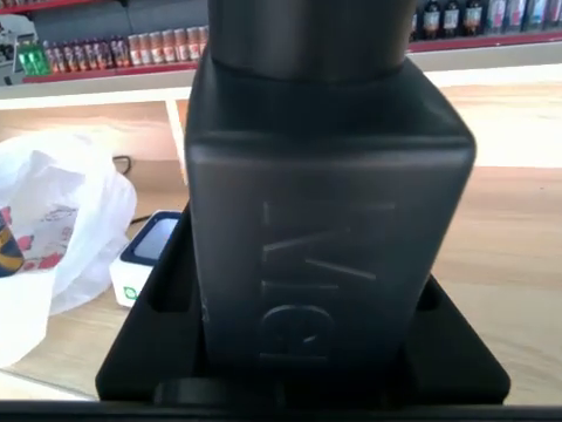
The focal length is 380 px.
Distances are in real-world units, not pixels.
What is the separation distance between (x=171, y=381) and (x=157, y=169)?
697 mm

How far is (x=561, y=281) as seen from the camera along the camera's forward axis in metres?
0.364

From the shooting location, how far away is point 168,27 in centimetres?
223.3

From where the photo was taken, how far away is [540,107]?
501mm

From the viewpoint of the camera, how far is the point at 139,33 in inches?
90.35

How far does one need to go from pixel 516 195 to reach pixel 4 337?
564 millimetres

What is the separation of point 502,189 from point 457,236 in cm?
12.3

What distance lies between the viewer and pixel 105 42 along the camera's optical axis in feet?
7.113

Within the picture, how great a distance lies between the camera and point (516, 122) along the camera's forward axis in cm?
51.8

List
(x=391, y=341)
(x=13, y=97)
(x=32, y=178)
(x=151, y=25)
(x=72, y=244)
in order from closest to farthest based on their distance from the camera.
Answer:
1. (x=391, y=341)
2. (x=72, y=244)
3. (x=32, y=178)
4. (x=13, y=97)
5. (x=151, y=25)

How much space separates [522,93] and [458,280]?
0.909 feet

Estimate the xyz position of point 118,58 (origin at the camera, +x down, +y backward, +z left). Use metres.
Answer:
(-0.909, -2.209, 0.965)

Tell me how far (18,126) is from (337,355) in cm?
92.9

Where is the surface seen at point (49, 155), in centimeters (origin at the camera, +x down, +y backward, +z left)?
(-7.6, -49.8, 31.5)

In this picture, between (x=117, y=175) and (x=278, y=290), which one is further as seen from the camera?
(x=117, y=175)

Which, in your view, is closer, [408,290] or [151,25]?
[408,290]

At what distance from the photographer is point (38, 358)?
33.8 centimetres

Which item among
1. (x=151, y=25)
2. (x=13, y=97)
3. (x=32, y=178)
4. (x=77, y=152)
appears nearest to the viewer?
(x=77, y=152)

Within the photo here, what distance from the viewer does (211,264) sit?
0.059 m

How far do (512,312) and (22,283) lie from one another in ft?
1.409

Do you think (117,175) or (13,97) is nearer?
(117,175)

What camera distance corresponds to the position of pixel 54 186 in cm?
58.0

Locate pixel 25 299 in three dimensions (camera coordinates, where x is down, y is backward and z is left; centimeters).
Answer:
(7.8, -32.0, 22.5)
